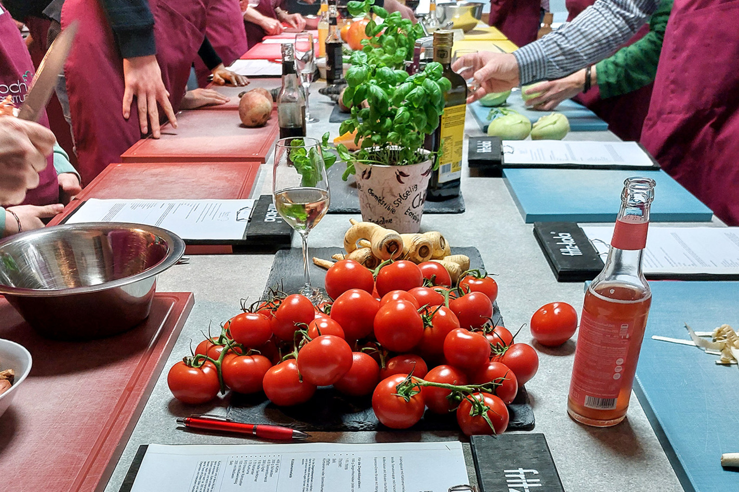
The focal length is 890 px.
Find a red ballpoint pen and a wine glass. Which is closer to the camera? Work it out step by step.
Red ballpoint pen: at (239, 427), depth ≈ 92.3 cm
Wine glass: at (301, 193), depth ≈ 110.7 cm
Comparison: 92.3 < 110.7
Closer to the camera: red ballpoint pen
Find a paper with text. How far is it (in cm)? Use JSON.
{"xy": [173, 216], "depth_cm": 141.5}
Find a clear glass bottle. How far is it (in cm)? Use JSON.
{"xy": [613, 317], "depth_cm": 87.3}
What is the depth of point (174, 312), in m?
1.14
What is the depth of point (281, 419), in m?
0.94
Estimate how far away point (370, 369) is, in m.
0.95
